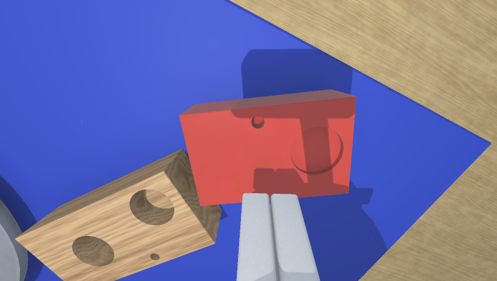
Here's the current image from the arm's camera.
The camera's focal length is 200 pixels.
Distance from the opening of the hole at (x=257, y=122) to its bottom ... 11 mm
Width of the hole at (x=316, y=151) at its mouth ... 35 mm
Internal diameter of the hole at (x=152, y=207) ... 33 mm
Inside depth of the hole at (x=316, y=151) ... 4 mm
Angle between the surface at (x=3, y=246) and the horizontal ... 0°
